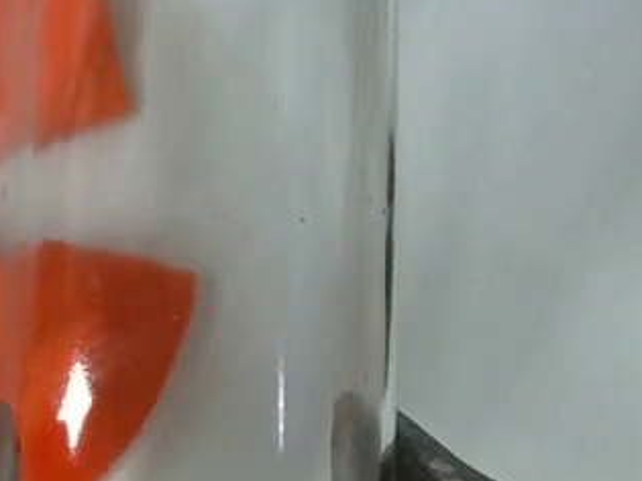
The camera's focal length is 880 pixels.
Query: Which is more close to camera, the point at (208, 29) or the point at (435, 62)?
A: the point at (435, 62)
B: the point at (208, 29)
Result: B
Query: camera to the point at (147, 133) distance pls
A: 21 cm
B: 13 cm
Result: B
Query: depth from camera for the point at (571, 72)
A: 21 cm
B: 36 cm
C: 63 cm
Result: A
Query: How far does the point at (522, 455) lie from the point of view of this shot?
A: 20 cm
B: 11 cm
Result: A
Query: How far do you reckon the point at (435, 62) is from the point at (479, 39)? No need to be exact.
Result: 1 cm
